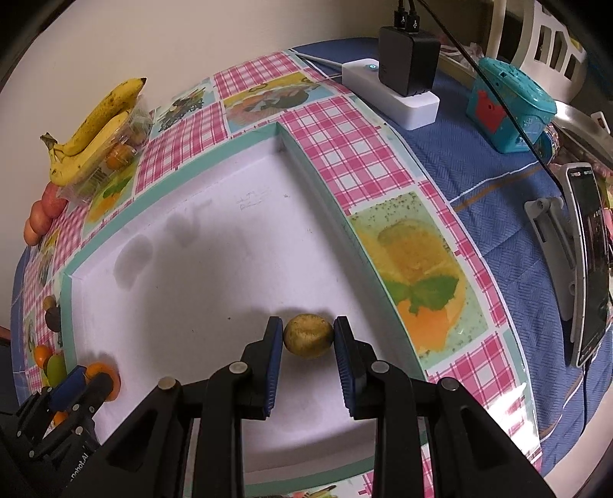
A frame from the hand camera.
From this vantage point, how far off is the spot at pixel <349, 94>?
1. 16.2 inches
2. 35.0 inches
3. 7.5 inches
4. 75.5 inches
3. 7.5 inches
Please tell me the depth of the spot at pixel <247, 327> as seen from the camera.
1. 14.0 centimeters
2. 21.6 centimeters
1. 14.0 centimeters
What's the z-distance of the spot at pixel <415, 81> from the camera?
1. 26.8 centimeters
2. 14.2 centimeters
2. 14.2 centimeters
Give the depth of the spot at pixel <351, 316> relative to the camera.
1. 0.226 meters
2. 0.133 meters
2. 0.133 meters
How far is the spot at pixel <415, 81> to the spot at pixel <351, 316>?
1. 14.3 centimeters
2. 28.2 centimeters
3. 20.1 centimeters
3. 20.1 centimeters
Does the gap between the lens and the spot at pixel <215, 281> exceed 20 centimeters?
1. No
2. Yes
1. No
